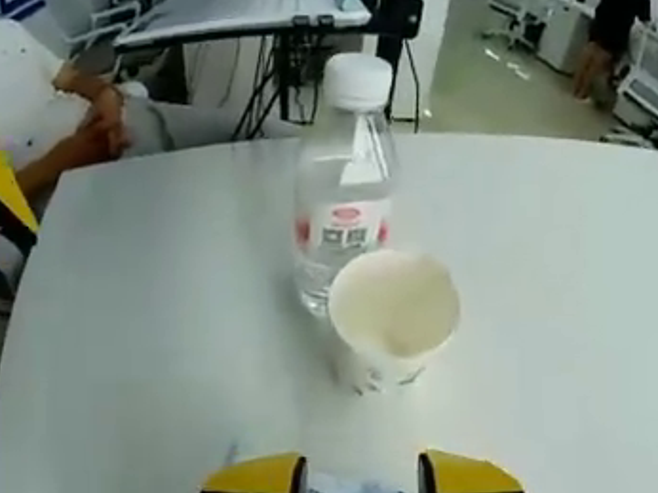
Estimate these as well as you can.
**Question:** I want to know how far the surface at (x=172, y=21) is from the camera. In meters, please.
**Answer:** 0.361

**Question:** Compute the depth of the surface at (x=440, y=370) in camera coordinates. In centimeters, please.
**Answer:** 26.1

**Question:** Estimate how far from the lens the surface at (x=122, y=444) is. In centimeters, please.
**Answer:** 20.8

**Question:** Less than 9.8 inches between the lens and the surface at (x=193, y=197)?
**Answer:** nope

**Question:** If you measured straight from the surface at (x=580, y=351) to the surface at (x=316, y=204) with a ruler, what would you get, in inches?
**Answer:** 9.7

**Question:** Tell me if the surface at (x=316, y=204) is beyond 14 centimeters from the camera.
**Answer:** yep

